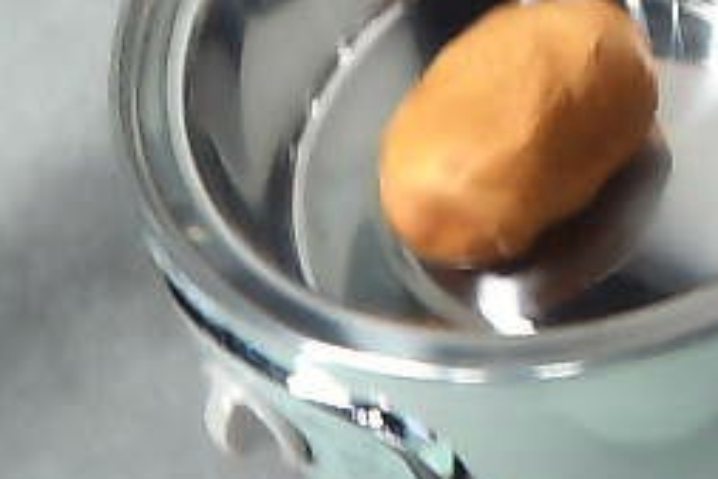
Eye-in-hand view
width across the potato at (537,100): 6 cm
